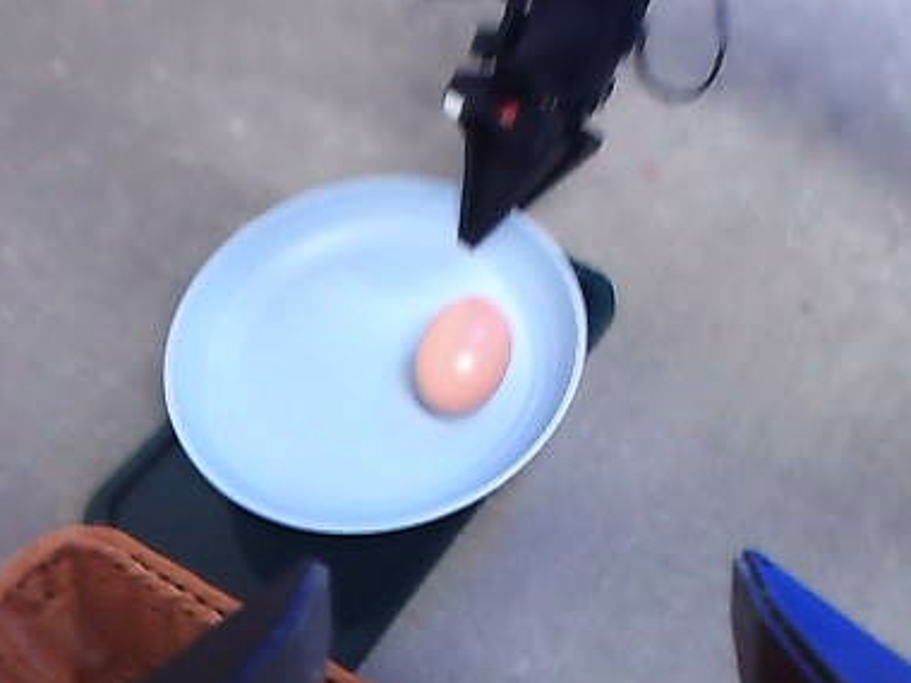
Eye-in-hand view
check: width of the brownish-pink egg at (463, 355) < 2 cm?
no

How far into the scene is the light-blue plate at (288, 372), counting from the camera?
58.7 cm

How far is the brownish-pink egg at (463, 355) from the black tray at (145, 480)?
17.4 cm

